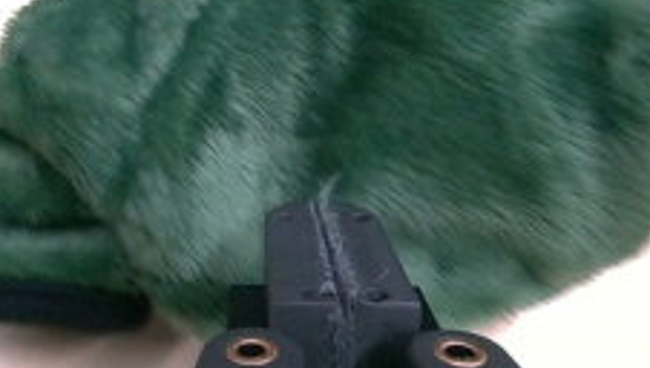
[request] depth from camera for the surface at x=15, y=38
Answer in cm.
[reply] About 11.7cm
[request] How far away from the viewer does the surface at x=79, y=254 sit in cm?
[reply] About 12.6cm
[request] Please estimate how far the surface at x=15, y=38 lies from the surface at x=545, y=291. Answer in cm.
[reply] About 11.4cm
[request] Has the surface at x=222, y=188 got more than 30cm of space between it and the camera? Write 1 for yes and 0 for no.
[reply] 0
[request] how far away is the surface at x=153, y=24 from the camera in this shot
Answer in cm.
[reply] About 12.8cm
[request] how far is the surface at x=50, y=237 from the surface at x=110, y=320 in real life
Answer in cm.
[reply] About 2.3cm
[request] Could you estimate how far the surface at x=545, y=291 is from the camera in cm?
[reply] About 12.5cm
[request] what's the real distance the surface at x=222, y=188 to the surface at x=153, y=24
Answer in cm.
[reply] About 3.8cm
